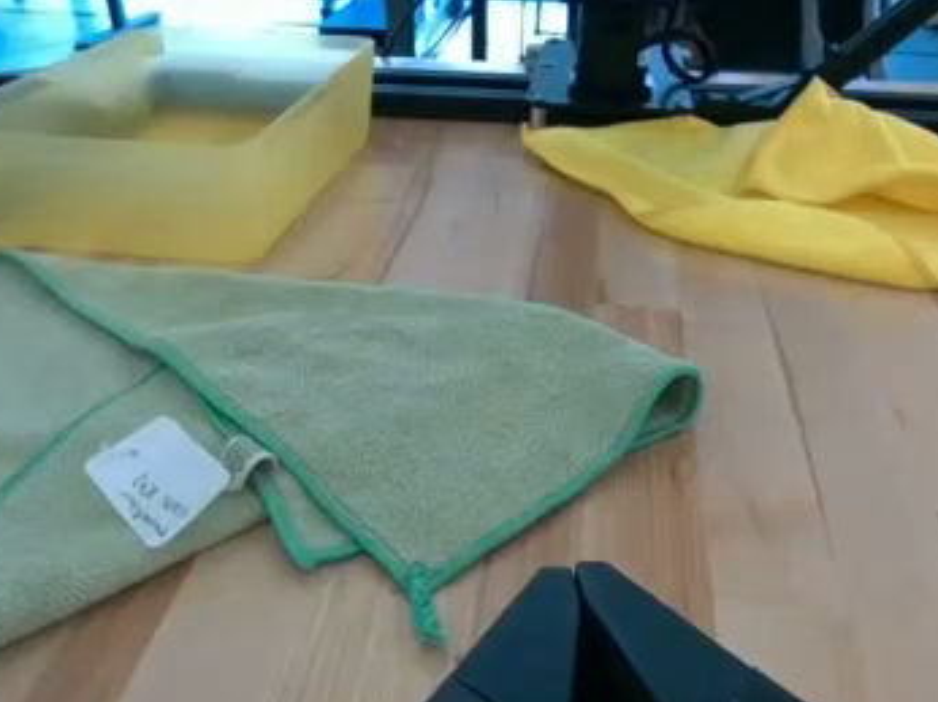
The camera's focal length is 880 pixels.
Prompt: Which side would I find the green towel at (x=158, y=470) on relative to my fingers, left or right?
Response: Left.

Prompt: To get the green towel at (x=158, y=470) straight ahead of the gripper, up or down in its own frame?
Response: Down.

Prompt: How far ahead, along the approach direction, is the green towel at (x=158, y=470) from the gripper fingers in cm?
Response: Around 18.9 cm.

